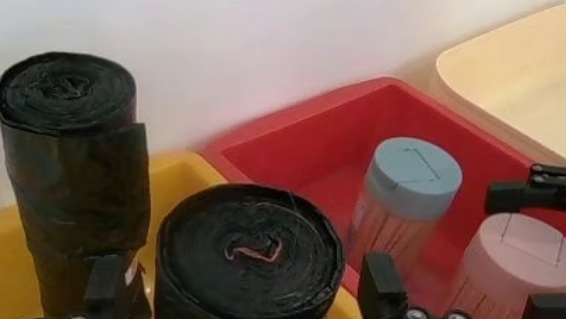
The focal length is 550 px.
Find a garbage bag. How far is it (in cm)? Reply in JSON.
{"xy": [76, 149], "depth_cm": 16.5}
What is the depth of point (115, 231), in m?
0.19
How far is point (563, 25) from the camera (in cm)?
54.2
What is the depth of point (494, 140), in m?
0.36
